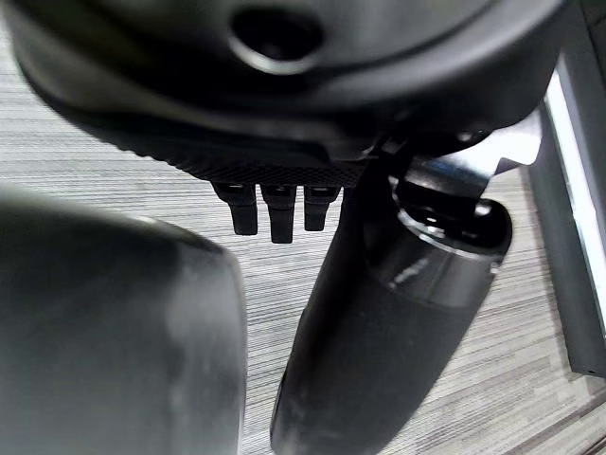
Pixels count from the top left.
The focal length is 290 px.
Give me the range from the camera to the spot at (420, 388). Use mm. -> 75
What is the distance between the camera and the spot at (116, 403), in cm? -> 7.5
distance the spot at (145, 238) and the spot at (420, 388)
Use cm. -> 8.4
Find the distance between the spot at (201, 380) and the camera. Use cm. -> 9.5
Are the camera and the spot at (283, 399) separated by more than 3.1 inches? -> yep
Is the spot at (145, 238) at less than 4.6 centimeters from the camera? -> nope
